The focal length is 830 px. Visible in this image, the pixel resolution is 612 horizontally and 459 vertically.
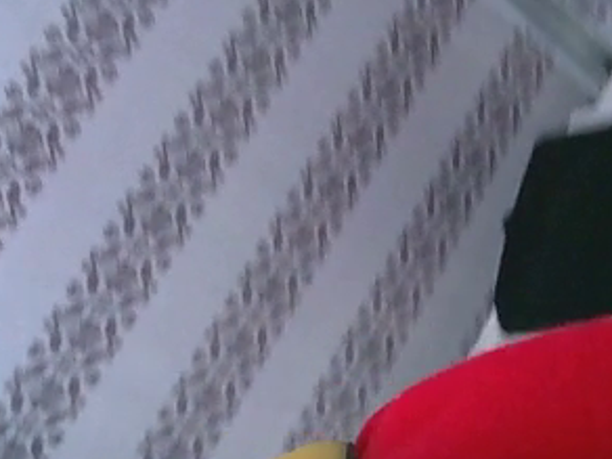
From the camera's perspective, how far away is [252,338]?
32.20 inches

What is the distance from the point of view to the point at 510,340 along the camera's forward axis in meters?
0.754

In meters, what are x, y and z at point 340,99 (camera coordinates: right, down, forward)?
(0.036, -0.132, 0.831)

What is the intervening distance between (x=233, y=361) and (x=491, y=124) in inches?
15.02

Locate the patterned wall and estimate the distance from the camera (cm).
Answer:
(3, 84), 70.3 cm

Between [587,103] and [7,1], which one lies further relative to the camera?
[587,103]

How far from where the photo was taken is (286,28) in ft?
2.627

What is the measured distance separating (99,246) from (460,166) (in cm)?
39.1

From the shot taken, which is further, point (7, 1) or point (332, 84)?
point (332, 84)

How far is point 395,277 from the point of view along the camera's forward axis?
876 millimetres

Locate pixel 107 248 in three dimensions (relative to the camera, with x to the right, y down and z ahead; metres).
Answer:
(-0.176, 0.016, 0.753)

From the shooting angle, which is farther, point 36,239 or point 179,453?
point 179,453

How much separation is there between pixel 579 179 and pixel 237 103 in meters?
0.329

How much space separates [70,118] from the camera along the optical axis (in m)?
0.728

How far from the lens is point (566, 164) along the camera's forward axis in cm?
77.2

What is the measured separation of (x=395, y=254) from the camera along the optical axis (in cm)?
87.3

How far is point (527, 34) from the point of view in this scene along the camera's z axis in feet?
3.010

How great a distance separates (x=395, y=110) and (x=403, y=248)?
14.7 centimetres
